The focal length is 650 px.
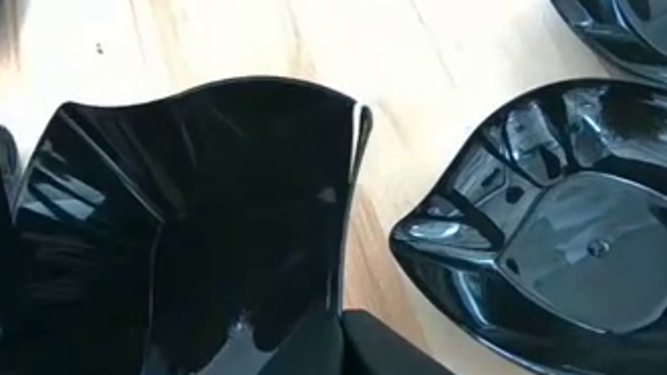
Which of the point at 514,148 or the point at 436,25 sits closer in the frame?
the point at 514,148

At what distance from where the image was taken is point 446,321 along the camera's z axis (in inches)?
8.15

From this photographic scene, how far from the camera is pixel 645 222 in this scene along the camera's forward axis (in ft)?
0.591

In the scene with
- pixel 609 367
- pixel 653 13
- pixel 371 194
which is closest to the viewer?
pixel 609 367

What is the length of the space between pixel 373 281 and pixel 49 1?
275 mm

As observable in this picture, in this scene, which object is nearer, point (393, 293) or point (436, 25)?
point (393, 293)

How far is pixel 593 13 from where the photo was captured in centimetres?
20.8

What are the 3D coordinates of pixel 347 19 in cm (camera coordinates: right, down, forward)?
(0.5, -6.8, 27.3)

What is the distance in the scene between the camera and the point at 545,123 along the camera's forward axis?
18.3 centimetres

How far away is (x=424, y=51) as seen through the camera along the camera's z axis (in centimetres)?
25.1

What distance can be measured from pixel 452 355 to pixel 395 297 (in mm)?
27

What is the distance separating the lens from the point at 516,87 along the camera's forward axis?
22.9cm

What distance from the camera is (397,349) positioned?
0.088m

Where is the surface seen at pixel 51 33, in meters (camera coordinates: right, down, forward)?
(-0.160, -0.087, 0.363)

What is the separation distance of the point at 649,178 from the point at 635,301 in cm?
3.3

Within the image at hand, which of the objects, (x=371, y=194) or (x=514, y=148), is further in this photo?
(x=371, y=194)

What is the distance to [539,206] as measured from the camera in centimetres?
19.1

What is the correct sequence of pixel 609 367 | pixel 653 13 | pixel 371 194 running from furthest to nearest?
1. pixel 371 194
2. pixel 653 13
3. pixel 609 367

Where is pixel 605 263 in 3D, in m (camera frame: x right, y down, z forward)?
(0.073, 0.021, 0.182)

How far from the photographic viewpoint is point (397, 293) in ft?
0.713

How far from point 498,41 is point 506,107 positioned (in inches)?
2.33

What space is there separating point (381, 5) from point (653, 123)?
12.4cm
